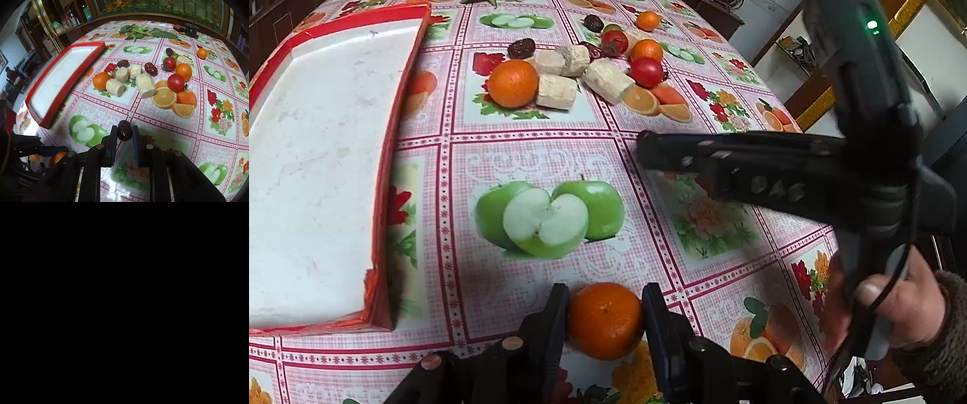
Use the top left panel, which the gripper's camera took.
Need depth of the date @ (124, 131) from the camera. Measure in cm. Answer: ~11.7cm
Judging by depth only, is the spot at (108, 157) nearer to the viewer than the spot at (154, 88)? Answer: yes
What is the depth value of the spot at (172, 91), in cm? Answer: ~15.9cm
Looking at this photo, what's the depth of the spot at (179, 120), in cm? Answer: ~13.3cm
